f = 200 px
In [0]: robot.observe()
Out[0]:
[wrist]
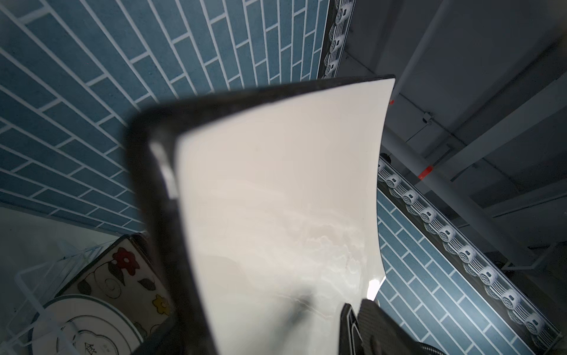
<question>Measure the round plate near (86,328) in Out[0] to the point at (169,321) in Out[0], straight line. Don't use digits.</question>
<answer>one foot</answer>
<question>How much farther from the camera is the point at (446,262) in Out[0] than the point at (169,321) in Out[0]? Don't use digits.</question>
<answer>two feet</answer>
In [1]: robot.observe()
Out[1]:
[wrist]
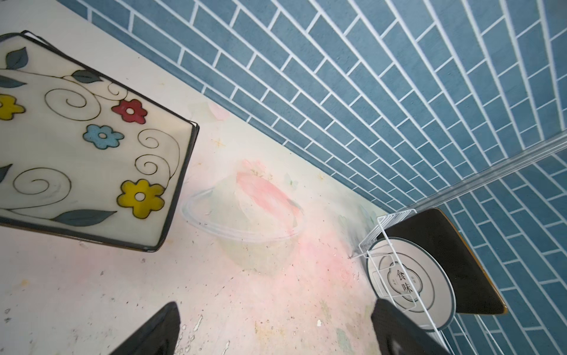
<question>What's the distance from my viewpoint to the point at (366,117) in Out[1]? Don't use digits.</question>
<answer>two feet</answer>
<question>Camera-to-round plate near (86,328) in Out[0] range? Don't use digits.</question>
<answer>one foot</answer>
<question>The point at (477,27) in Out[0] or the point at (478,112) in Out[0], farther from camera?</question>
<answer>the point at (478,112) in Out[0]</answer>
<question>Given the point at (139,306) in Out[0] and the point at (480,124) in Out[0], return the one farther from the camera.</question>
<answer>the point at (480,124) in Out[0]</answer>
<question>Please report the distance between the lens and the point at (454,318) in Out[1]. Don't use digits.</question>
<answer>two feet</answer>
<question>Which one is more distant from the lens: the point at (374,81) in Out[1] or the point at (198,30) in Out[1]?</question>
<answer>the point at (374,81) in Out[1]</answer>
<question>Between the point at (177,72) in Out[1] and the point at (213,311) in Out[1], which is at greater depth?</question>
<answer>the point at (177,72) in Out[1]</answer>
